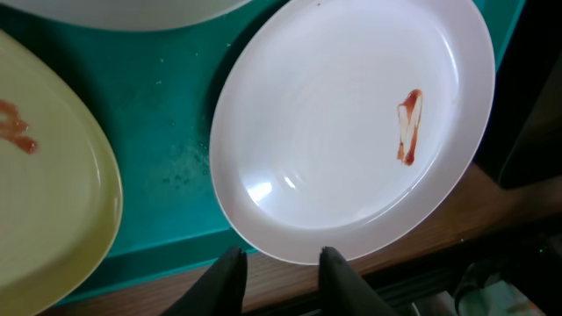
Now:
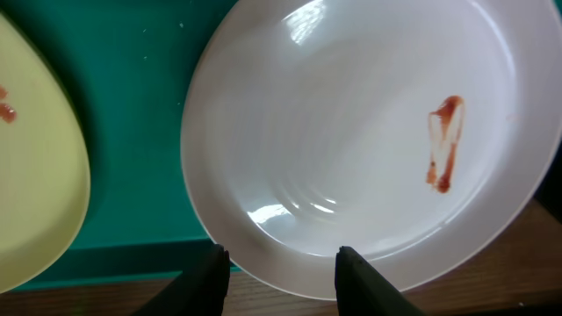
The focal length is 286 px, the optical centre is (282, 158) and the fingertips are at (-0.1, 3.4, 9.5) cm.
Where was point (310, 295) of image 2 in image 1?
[308, 261]
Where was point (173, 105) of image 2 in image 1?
[189, 120]
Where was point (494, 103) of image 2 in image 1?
[444, 92]
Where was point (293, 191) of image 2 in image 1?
[291, 175]
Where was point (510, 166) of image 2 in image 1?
[456, 139]
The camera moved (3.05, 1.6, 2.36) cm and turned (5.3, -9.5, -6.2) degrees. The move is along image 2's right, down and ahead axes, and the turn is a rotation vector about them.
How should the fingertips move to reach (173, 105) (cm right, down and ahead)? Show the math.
Match in image 1: (189, 120)
Lens distortion: small
With the camera's turn undone = (189, 120) rotated by (-5.3, 9.5, 6.2) degrees = (243, 141)
Disparity in x = 243 − 173 = 70 px
Pixels from centre = 243 − 282 = -39 px
Depth = (focal length × move right − pixels from centre × move ahead) / disparity = (286 × 3.05 − (-39) × 2.36) / 70 = (872.3 − (-92.04)) / 70 = 964.34 / 70 = 13.8 cm
Right of the camera = (x − centre x) × depth / focal length = (173 − 282) × 13.8 / 286 = -5.3 cm
Down from the camera = (y − centre y) × depth / focal length = (105 − 158) × 13.8 / 286 = -2.6 cm
Offset = (right, down, depth) − fingertips = (-5.3, -2.6, 13.8) − (-0.1, 3.4, 9.5) = (-5.2, -6.0, 4.3) cm
Between the fingers? no
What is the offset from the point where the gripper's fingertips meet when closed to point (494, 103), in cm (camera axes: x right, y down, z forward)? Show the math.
Match in image 1: (444, 92)
Lens distortion: small
With the camera's turn undone = (444, 92) rotated by (-5.3, 9.5, 6.2) degrees = (516, 135)
Disparity in y = 135 − 103 = 32 px
Pixels from centre = 135 − 158 = -23 px
Depth = (focal length × move down − pixels from centre × move ahead) / disparity = (286 × 1.6 − (-23) × 2.36) / 32 = (457.6 − (-54.28)) / 32 = 511.88 / 32 = 16.0 cm
Right of the camera ≈ 12.0 cm
Down from the camera ≈ -3.2 cm
Offset = (right, down, depth) − fingertips = (12.0, -3.2, 16.0) − (-0.1, 3.4, 9.5) = (12.1, -6.6, 6.5) cm
Between the fingers? no
